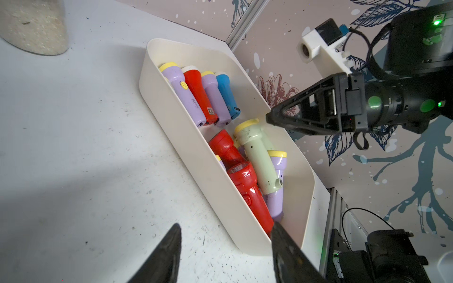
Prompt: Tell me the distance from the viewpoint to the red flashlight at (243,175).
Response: Around 24.0 cm

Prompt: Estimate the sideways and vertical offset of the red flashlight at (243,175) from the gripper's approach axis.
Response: Right by 2.7 cm / down by 6.7 cm

